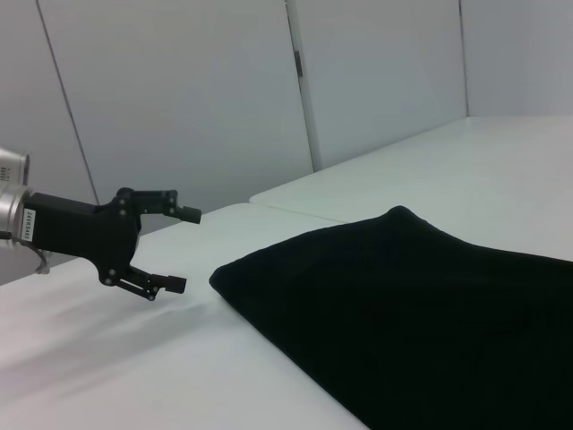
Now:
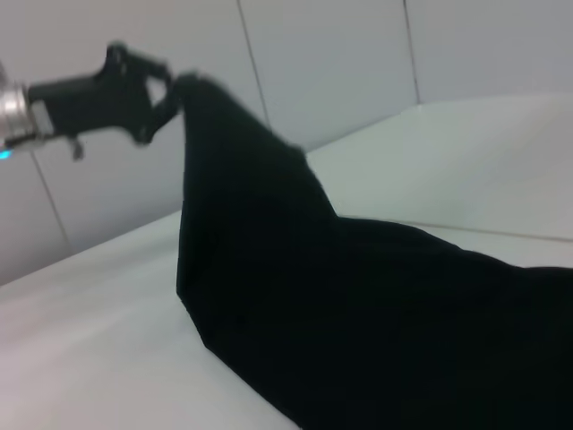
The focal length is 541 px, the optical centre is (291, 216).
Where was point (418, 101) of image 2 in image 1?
[467, 114]
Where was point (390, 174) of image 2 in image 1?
[434, 190]
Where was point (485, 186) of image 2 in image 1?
[535, 213]
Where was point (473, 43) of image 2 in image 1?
[530, 59]
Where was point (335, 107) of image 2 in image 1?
[381, 114]
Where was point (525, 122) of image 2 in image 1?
out of view
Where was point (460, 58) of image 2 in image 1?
[515, 73]
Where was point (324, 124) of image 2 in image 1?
[368, 132]
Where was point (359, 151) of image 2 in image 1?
[402, 163]
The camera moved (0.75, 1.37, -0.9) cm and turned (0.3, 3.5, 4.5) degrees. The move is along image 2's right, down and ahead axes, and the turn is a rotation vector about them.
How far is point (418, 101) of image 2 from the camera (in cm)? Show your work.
Same point in image 1: (467, 114)
Lens distortion: small
Without the rotation = (467, 114) rotated by (-0.3, -3.5, -4.5) degrees = (423, 107)
Disparity in y = 107 − 101 = 6 px, too small to triangulate
Estimated depth ≈ 121.3 cm
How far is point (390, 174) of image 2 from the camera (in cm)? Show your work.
Same point in image 1: (434, 190)
Lens distortion: small
Without the rotation = (434, 190) rotated by (-0.3, -3.5, -4.5) degrees = (397, 183)
Disparity in y = 183 − 174 = 9 px, too small to triangulate
Estimated depth ≈ 74.6 cm
